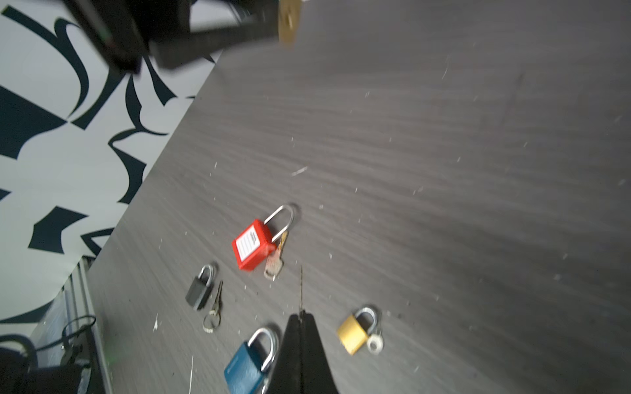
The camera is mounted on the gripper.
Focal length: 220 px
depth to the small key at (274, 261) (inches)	10.0
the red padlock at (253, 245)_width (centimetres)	4.0
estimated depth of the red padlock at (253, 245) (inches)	10.0
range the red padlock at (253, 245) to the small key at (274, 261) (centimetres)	3.1
